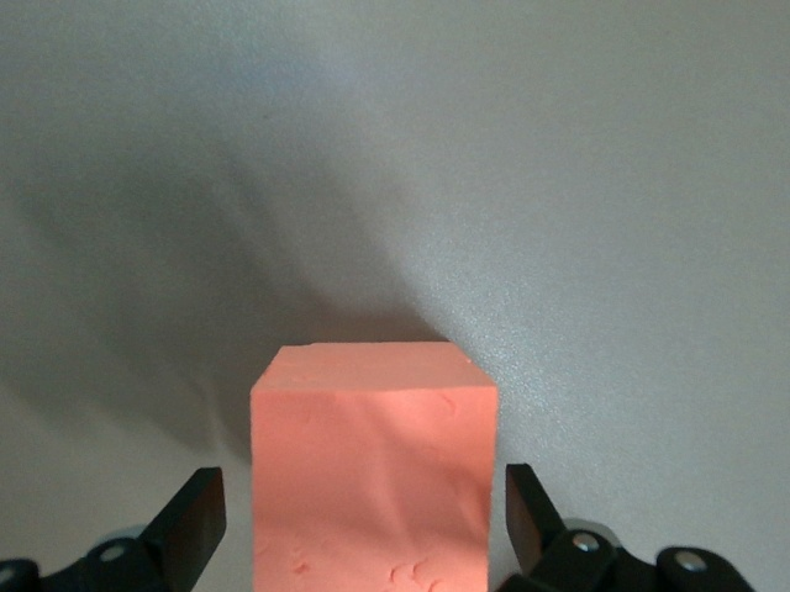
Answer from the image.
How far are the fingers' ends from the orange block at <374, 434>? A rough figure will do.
Measured from the fingertips, the orange block at <374, 434> is 2 in away.
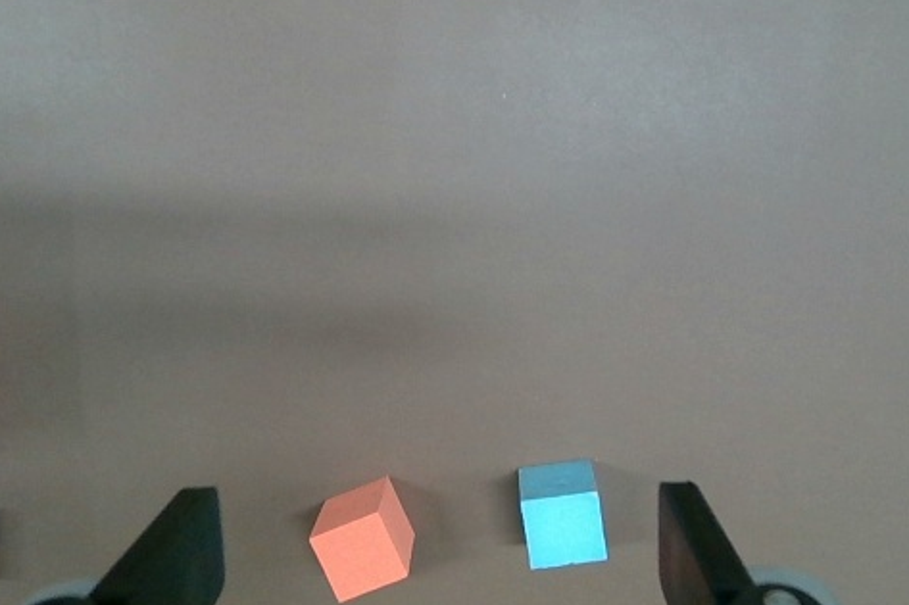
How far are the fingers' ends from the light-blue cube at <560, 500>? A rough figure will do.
Measured from the fingertips, the light-blue cube at <560, 500> is 17 in away.
